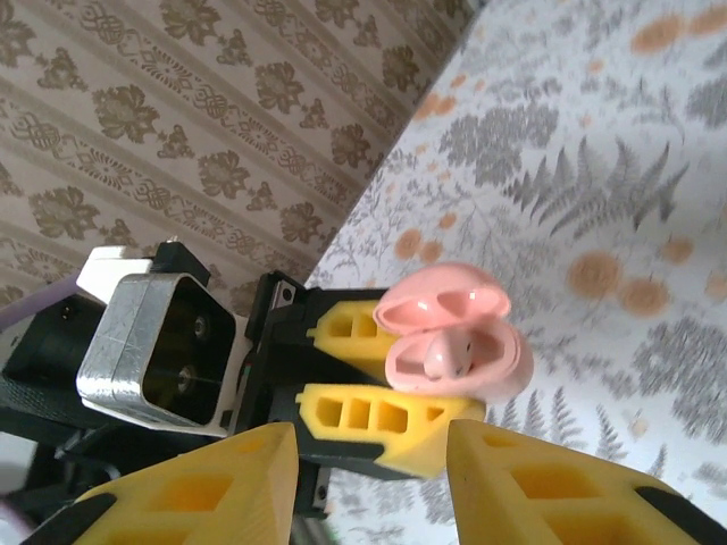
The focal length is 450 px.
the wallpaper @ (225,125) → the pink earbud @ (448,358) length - 54cm
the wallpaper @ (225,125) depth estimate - 59cm
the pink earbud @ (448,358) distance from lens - 14cm
